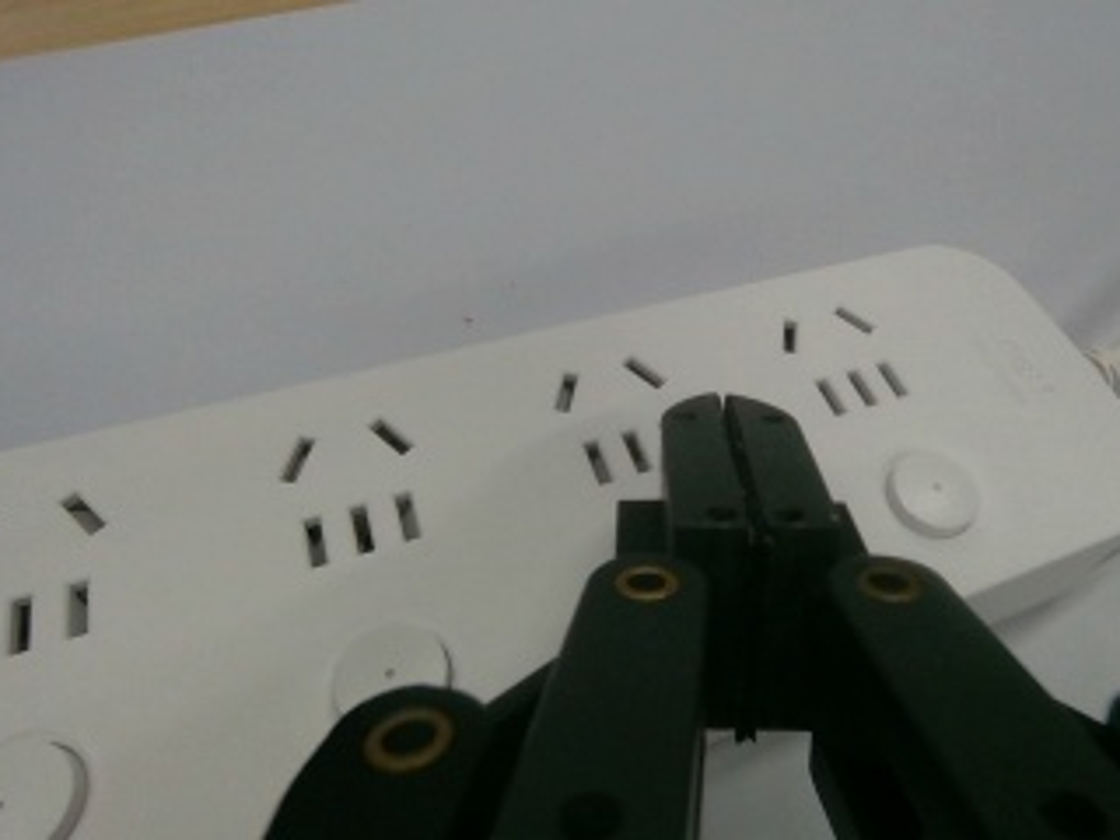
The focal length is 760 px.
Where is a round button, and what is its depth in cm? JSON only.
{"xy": [929, 484], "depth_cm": 12.0}
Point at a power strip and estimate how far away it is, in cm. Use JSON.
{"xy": [197, 572], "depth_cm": 10.2}
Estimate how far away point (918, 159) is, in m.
0.22
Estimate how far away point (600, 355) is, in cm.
13.0
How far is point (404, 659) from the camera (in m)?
0.10
